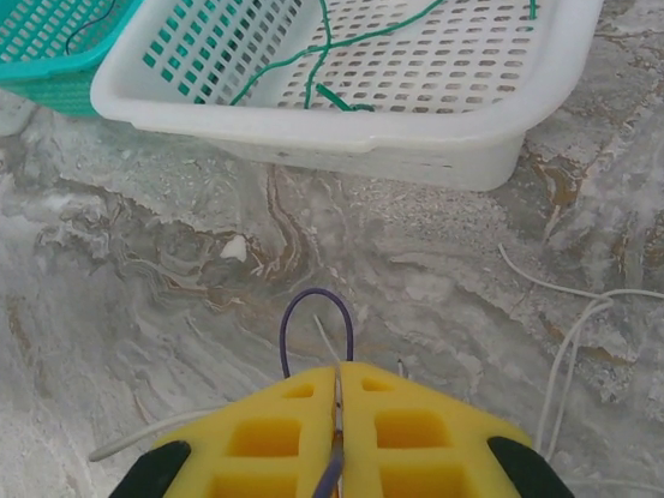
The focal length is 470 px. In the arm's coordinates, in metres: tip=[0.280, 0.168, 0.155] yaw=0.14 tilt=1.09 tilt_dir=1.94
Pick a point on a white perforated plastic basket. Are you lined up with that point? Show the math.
White perforated plastic basket: at (426, 150)
Spot straight below the gripper: (471, 459)
Gap right in the image ≈ 0.020 m, ignoring height (the point only appears left of the landing spot because of the viewpoint)
Gap up in the image ≈ 0.083 m
Image right, in the arm's axes = (cos(yaw), sin(yaw)) = (cos(0.14), sin(0.14)) = (0.990, 0.140)
Image up, in the arm's axes = (-sin(yaw), cos(yaw)) = (-0.140, 0.990)
Move = gap right × image right + gap up × image up = 0.020 × (0.990, 0.140) + 0.083 × (-0.140, 0.990) = (0.008, 0.085) m
New position = tip + move = (0.280, 0.168) + (0.008, 0.085) = (0.288, 0.253) m
Distance to move = √(0.008² + 0.085²) = 0.085 m
Lined up (within 0.02 m)? 0.085 ≥ 0.02, so no
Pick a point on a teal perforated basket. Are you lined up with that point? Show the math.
Teal perforated basket: at (18, 72)
Spot straight below the gripper: (471, 459)
Gap right in the image ≈ -0.257 m
Gap up in the image ≈ 0.254 m
Image right, in the arm's axes = (cos(yaw), sin(yaw)) = (cos(0.14), sin(0.14)) = (0.990, 0.140)
Image up, in the arm's axes = (-sin(yaw), cos(yaw)) = (-0.140, 0.990)
Move = gap right × image right + gap up × image up = -0.257 × (0.990, 0.140) + 0.254 × (-0.140, 0.990) = (-0.290, 0.215) m
New position = tip + move = (0.280, 0.168) + (-0.290, 0.215) = (-0.010, 0.383) m
Distance to move = √((-0.290)² + 0.215²) = 0.361 m
Lined up (within 0.02 m)? 0.361 ≥ 0.02, so no
